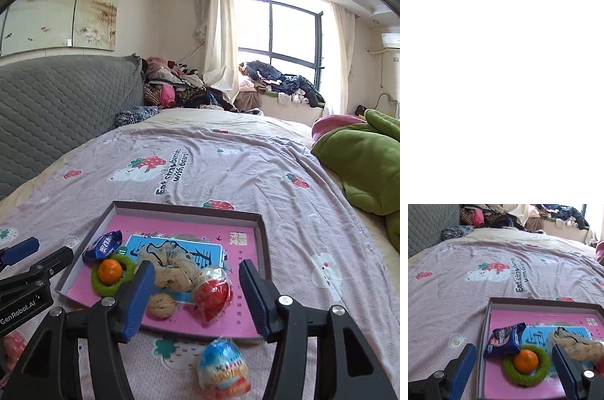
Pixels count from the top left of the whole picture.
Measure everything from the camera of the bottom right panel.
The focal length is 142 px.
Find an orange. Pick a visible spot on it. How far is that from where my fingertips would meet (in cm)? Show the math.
Where the fingertips would meet: at (515, 345), depth ≈ 13.1 cm
Orange: at (526, 361), depth ≈ 20.1 cm
Forward = object depth − fingertip depth = 20.1 − 13.1 = 7.0 cm
Right of the fingertips ≈ 1.6 cm
Down from the fingertips ≈ 4.3 cm
Distance = √(forward² + right² + down²) = √(7.0² + 1.6² + 4.3²) = 8.4 cm
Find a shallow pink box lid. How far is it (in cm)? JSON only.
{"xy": [541, 304], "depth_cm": 33.5}
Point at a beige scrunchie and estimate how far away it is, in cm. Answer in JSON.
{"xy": [577, 347], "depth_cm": 19.9}
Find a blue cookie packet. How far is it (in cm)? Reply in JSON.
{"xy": [505, 341], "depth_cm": 21.3}
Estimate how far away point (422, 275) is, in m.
0.408
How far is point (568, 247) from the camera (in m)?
1.032
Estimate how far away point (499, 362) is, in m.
0.222
